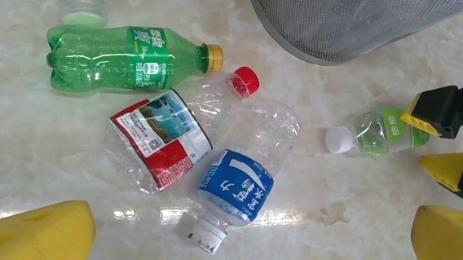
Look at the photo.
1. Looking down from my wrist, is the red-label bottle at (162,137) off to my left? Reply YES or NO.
YES
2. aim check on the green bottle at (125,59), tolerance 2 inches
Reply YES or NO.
NO
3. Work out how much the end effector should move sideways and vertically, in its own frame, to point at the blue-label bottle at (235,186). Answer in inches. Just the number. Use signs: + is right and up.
[-0.6, -4.9]
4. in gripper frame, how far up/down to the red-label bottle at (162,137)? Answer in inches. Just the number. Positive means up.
-3.6
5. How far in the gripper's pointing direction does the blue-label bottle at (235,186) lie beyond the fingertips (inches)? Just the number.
6.3
